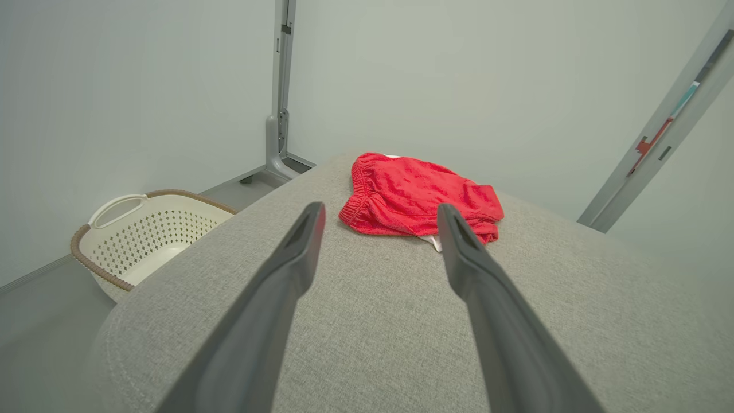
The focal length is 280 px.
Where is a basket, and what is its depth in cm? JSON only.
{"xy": [144, 229], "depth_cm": 63.9}
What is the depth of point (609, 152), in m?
0.649
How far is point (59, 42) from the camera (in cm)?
39.5
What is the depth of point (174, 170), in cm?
67.4
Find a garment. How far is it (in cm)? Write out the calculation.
Pixel: (418, 197)
Edges: (353, 190), (503, 213)
Size in pixels = sqrt((503 - 353)**2 + (213 - 190)**2) = 152 px
Physical size ~ 20.2 cm
Distance = focal length * physical size / size in pixels = 280 * 20.2 / 152 = 37.2 cm
